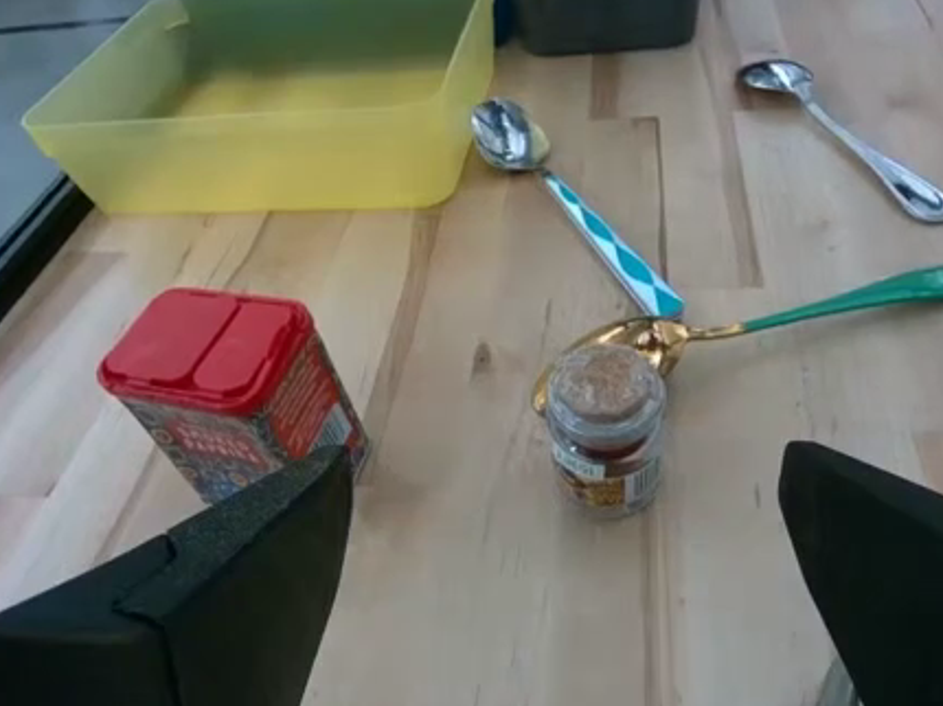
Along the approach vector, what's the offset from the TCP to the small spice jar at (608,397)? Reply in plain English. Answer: The approach depth from the fingertips to the small spice jar at (608,397) is about 11.3 cm.
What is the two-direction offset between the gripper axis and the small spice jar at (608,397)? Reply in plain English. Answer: The in-plane displacement from the gripper axis to the small spice jar at (608,397) amounts to 2.3 cm right and 3.7 cm down.
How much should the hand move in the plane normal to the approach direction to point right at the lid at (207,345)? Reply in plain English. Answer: The alignment correction needed for the lid at (207,345) in the end effector's frame is 10.8 cm left and 2.3 cm down.
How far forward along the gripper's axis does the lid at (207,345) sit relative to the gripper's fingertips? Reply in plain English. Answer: Only counting the approach direction, the lid at (207,345) is forward of the fingertip plane by 12.1 cm.
